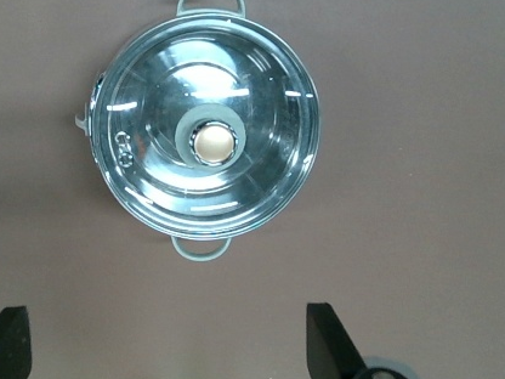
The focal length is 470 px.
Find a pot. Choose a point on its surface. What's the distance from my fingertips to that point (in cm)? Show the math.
Where the fingertips would meet: pixel (168, 312), depth ~ 16.4 cm
Pot: pixel (200, 124), depth ~ 44.9 cm
Forward = object depth - fingertip depth = 44.9 - 16.4 = 28.5 cm
Right of the fingertips ~ 1.2 cm
Down from the fingertips ~ -7.6 cm
Straight-line distance = sqrt(forward**2 + right**2 + down**2) = sqrt(28.5**2 + 1.2**2 + (-7.6)**2) = 29.5 cm
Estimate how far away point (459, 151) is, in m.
0.663
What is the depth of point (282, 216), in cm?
65.8
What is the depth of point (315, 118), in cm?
50.4
